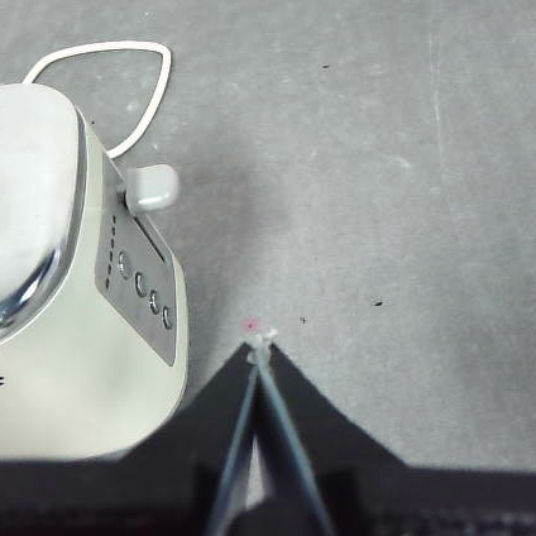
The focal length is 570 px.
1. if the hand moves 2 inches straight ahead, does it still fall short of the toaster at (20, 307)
Yes
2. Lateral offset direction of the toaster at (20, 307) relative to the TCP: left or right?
Left
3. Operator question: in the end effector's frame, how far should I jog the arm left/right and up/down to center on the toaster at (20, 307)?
Left by 3.8 inches, down by 1.2 inches
